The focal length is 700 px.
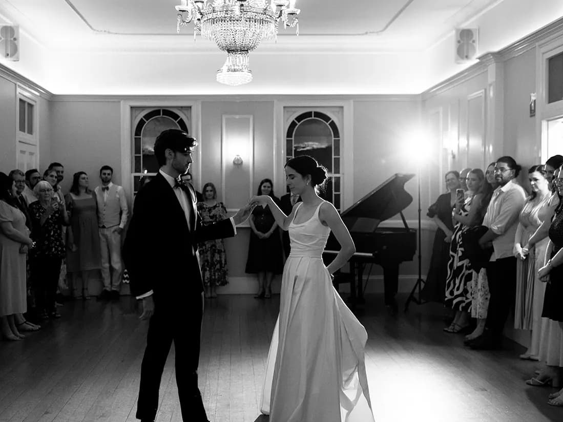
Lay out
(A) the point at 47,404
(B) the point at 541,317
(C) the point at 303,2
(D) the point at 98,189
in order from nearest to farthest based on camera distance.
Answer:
(A) the point at 47,404 < (B) the point at 541,317 < (C) the point at 303,2 < (D) the point at 98,189

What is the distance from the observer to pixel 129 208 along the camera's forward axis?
10298 millimetres

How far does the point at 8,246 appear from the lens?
648cm

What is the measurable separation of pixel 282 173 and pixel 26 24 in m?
4.09

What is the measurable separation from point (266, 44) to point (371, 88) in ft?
5.70

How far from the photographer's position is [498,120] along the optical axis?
7430mm

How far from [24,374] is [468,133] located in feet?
18.4

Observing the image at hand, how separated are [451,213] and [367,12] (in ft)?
8.73

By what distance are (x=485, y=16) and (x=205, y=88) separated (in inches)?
167

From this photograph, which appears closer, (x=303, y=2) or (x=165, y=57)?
(x=303, y=2)

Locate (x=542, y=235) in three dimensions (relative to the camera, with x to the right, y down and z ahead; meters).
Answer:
(1.98, 0.19, 5.39)

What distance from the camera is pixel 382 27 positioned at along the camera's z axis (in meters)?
9.47

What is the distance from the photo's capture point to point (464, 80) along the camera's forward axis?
335 inches

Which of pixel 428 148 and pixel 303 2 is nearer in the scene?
pixel 303 2

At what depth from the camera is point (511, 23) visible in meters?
7.36

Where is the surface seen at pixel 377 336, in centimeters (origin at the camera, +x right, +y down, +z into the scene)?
(96, 125, 705)

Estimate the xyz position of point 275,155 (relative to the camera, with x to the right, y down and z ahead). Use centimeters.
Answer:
(-9, -83, 1047)

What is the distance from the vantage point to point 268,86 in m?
10.6

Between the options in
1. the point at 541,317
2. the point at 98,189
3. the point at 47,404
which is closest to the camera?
the point at 47,404

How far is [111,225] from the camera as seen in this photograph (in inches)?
386

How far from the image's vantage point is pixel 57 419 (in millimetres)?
4326

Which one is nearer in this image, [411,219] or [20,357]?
[20,357]

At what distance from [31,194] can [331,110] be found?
4.62 m
